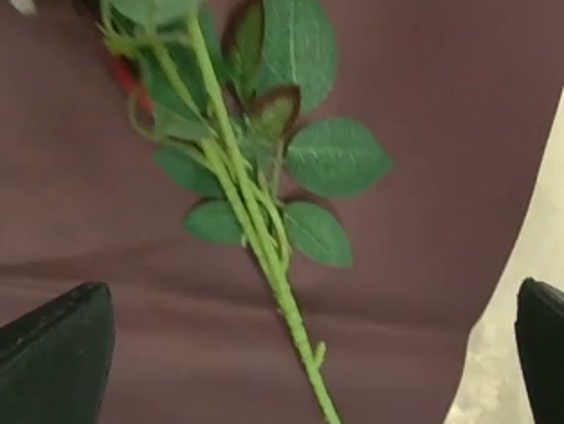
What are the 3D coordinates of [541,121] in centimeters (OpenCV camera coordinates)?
(11.8, -4.1, 31.6)

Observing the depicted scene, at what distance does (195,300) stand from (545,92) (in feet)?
0.59

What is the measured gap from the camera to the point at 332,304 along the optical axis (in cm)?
31.2

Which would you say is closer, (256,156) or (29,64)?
(29,64)

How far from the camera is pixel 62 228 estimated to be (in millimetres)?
266

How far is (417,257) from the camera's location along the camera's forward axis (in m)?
0.32

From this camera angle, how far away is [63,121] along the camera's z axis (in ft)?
0.83

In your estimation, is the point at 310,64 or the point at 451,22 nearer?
the point at 310,64

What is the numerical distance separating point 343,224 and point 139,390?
0.11m

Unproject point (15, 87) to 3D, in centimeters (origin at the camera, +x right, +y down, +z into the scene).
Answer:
(-9.1, -4.2, 24.5)

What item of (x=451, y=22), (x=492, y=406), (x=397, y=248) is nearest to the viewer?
(x=451, y=22)

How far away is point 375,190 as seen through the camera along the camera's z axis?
0.982 feet

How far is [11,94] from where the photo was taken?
246mm

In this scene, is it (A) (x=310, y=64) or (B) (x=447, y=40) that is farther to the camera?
(B) (x=447, y=40)

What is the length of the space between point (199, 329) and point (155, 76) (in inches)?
4.48

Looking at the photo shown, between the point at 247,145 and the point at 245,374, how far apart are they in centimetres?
10.7

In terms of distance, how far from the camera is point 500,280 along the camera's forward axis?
1.107 ft

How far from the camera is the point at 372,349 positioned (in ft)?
1.08

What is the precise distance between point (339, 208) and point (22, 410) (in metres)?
0.20

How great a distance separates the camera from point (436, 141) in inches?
11.90

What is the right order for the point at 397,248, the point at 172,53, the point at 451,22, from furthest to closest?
the point at 397,248 > the point at 451,22 > the point at 172,53

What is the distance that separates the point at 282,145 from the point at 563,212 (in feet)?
0.52

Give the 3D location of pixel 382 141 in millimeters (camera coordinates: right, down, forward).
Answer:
(42, -29, 294)
